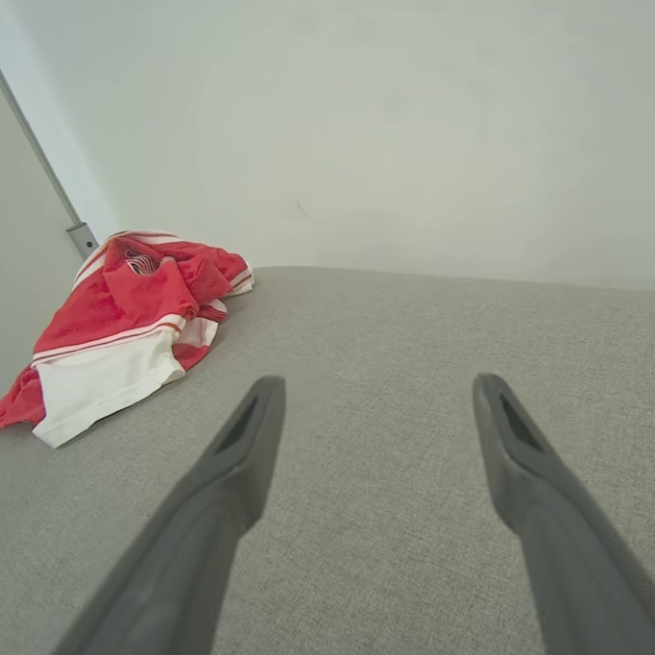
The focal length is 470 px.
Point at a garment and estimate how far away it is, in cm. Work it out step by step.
Position in the image: (129, 333)
Edges: (50, 444), (191, 242)
Span in the image = sqrt((191 - 50)**2 + (444 - 242)**2) = 246 px
Actual span ~ 23.2 cm
Depth = focal length * actual span / span in the image = 470 * 23.2 / 246 = 44.3 cm
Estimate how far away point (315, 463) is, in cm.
27.7
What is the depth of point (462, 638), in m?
0.19
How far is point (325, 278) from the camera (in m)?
0.53
